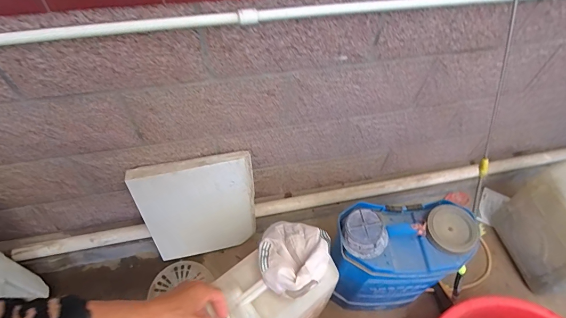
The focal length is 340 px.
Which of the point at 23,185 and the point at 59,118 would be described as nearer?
the point at 59,118

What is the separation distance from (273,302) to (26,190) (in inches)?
32.43

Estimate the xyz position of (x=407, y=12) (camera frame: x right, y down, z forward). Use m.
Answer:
(0.290, -0.341, 0.784)

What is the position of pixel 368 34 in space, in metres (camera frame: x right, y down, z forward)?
(0.205, -0.300, 0.810)

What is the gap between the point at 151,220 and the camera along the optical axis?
3.769 ft

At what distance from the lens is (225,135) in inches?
39.82

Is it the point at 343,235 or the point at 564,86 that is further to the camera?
the point at 564,86

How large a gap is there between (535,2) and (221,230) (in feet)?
3.792

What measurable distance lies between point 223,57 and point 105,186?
2.103 ft

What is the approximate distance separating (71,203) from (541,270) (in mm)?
1646

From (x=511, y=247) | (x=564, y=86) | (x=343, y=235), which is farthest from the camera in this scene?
(x=511, y=247)

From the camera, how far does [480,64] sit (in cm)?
99.4

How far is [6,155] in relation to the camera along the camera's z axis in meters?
0.909

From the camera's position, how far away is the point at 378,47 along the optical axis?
2.803 feet

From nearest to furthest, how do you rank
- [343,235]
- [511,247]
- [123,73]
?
[123,73], [343,235], [511,247]

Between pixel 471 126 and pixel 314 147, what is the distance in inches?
24.09

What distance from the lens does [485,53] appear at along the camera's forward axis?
0.958 metres

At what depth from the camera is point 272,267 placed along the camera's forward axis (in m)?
0.805

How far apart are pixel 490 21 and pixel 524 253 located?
0.897 metres

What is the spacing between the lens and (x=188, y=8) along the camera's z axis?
673 millimetres

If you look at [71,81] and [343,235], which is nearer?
[71,81]

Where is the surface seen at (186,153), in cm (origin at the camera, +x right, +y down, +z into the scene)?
(-29.8, -1.6, 104.0)

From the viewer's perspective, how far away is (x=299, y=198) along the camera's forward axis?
1317 mm
